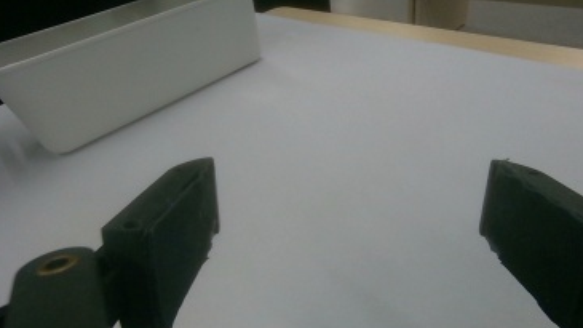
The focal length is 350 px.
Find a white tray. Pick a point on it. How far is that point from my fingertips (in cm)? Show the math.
Where the fingertips would meet: pixel (344, 173), depth ≈ 11.2 cm
White tray: pixel (85, 74), depth ≈ 32.5 cm
Forward = object depth - fingertip depth = 32.5 - 11.2 = 21.3 cm
Right of the fingertips ≈ -22.7 cm
Down from the fingertips ≈ -8.1 cm
Distance = √(forward² + right² + down²) = √(21.3² + (-22.7)² + (-8.1)²) = 32.2 cm
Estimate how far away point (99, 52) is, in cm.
32.5
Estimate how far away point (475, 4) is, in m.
2.199
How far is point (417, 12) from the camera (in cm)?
175.1
